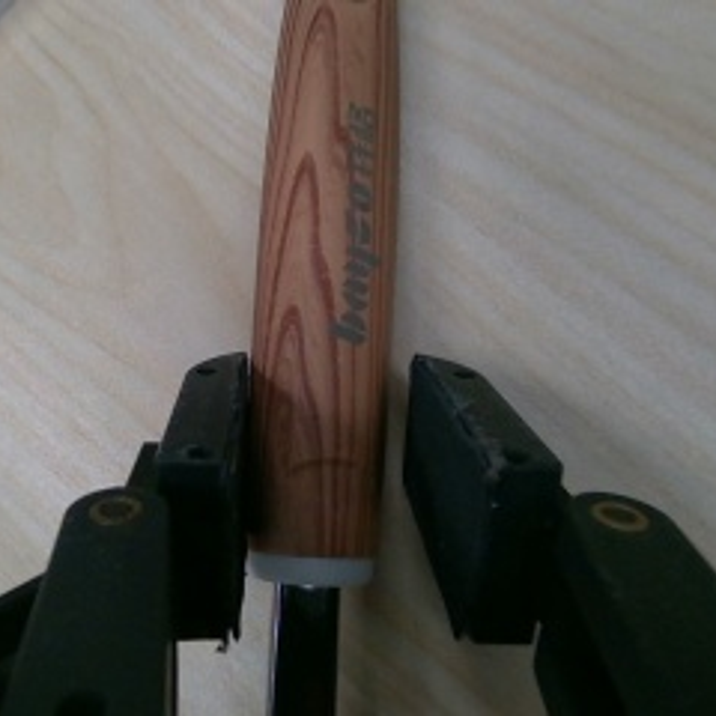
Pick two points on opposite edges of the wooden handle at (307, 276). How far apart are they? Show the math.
Actual span ≈ 1.9 cm
Endpoints: (259, 274), (393, 282)
Span in the image = √((393 - 259)² + (282 - 274)²) = 134 px
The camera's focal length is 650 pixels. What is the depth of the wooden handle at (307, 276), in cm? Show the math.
Distance from the camera = focal length · actual span / span in the image = 650 · 1.9 / 134 = 9.2 cm
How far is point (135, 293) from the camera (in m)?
0.13
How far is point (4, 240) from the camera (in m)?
0.13
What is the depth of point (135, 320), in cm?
12.7
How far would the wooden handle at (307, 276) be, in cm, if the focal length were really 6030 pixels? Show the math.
Distance from the camera = focal length · actual span / span in the image = 6030 · 1.9 / 134 = 85.5 cm
